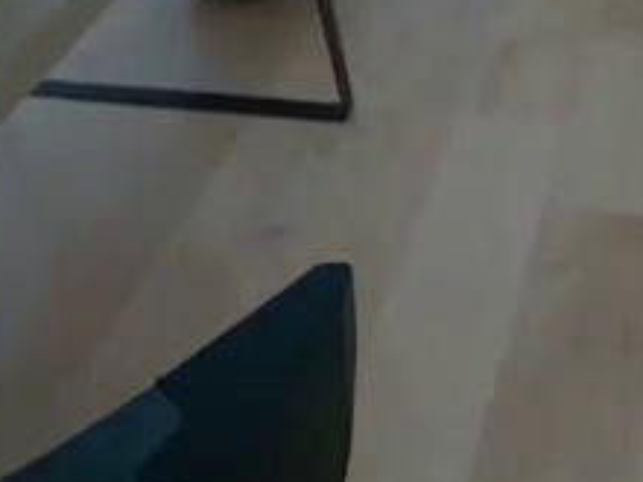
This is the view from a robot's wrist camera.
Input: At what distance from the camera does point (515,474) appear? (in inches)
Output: about 11.2 in
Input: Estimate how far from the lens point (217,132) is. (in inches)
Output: about 16.9 in
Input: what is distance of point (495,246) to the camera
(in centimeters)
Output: about 34.9 cm
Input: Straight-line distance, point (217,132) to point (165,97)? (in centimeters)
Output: about 4.1 cm
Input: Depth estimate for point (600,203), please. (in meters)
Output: about 0.353 m
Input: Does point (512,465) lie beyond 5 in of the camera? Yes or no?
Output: yes
